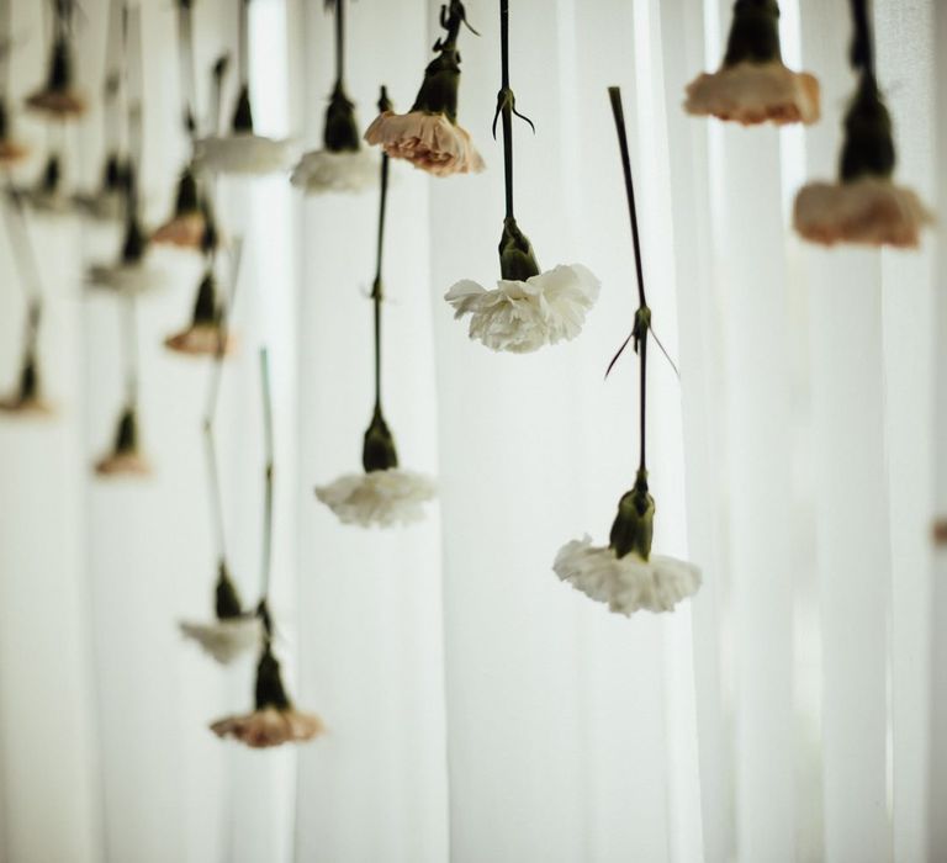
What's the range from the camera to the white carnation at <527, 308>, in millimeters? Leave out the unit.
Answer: 599
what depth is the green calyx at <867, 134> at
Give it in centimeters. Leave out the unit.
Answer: 54.9
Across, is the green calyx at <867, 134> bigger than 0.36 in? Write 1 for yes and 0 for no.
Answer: 1
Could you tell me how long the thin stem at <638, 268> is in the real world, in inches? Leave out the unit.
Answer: 6.7
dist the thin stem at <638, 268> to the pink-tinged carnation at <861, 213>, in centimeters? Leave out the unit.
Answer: 11.0
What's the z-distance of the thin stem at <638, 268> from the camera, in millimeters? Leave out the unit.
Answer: 613
